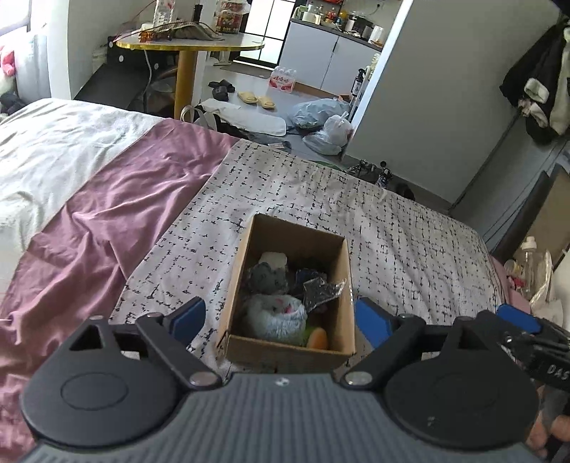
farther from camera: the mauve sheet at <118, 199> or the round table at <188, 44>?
The round table

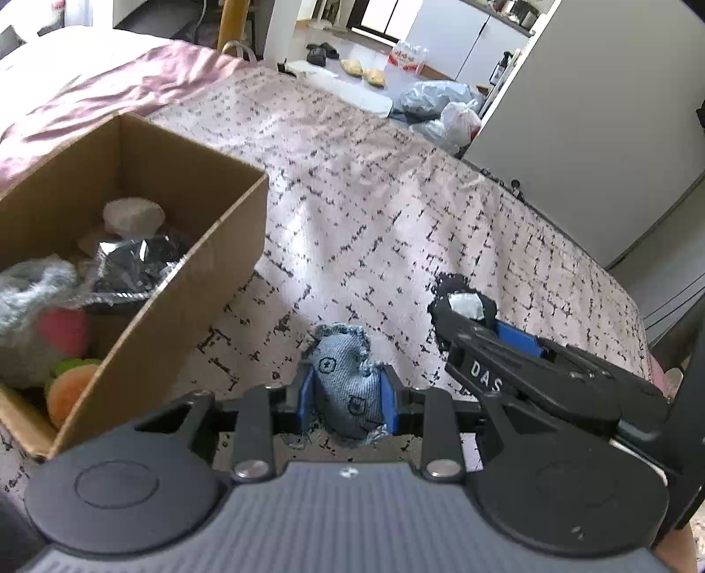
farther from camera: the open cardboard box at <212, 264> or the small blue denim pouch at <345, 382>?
The open cardboard box

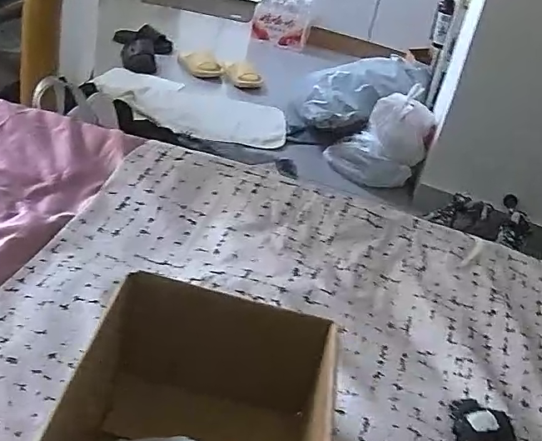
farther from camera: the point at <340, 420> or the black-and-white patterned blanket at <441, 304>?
The black-and-white patterned blanket at <441, 304>

